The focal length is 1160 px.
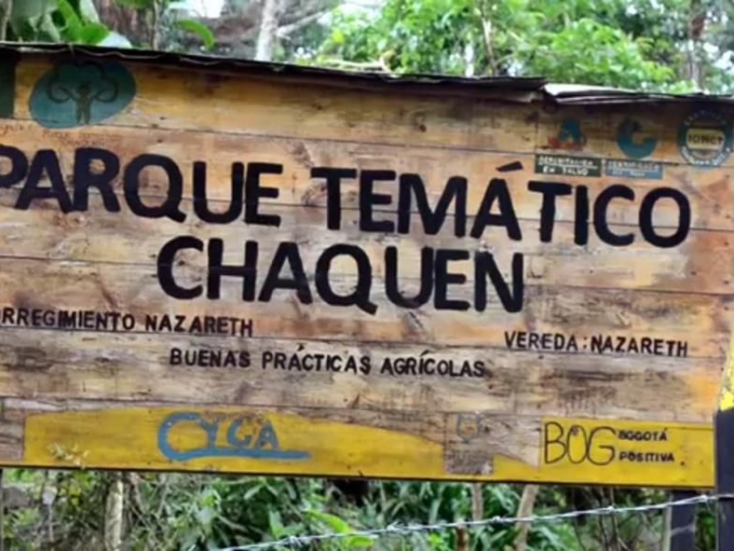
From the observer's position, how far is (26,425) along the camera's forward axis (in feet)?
10.9

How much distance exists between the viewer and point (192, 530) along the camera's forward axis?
5304 millimetres

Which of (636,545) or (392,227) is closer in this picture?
(392,227)

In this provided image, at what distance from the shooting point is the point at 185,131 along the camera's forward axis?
3.47 m

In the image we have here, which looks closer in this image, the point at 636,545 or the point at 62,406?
the point at 62,406

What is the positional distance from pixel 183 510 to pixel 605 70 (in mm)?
3795

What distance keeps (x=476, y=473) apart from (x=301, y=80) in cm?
130

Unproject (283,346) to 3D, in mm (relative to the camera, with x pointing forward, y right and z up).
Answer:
(3472, -250, -212)

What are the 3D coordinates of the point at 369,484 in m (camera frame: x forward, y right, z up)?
(7.16, 0.01, -1.28)

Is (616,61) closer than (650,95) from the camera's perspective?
No

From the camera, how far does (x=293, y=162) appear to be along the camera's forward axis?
138 inches

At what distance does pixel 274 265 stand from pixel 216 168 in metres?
0.34

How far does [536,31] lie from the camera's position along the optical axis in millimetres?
7546

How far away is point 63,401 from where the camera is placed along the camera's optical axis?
3358 mm

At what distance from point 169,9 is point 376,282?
14.8 ft

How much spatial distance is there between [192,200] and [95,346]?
0.52 m

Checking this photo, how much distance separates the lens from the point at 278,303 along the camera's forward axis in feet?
11.4

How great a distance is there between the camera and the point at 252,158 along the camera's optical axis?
350 centimetres

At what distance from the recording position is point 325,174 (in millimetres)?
3531

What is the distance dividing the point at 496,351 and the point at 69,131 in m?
1.45

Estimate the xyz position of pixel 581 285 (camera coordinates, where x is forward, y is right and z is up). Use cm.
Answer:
(363, 67, -3)
